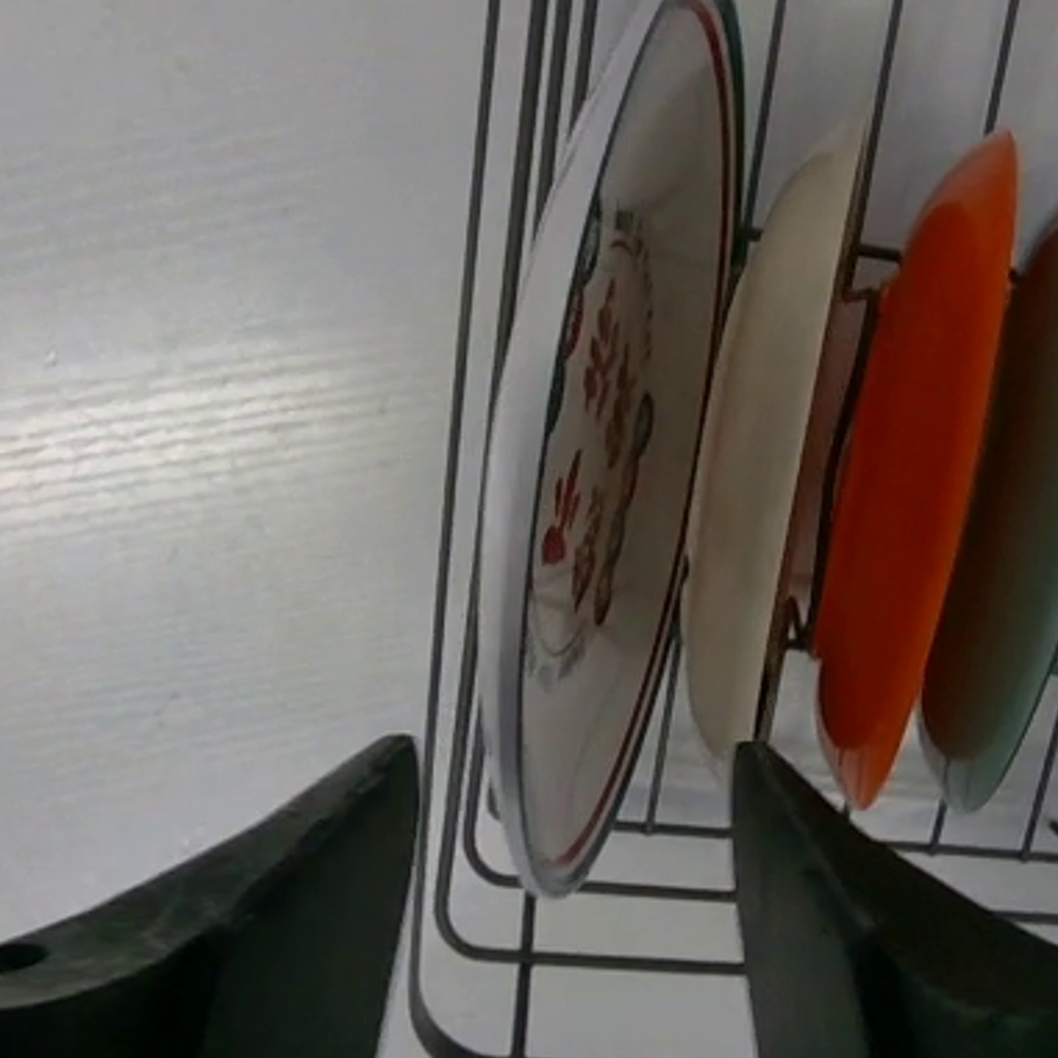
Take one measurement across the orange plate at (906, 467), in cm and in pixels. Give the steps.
Physical span ≈ 12.6 cm
Edges: (836, 776), (982, 143)
Span in pixels = sqrt((982 - 836)^2 + (776 - 143)^2) = 650 px
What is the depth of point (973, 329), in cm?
18.0
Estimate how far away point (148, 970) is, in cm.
7.1
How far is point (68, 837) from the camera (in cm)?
32.7
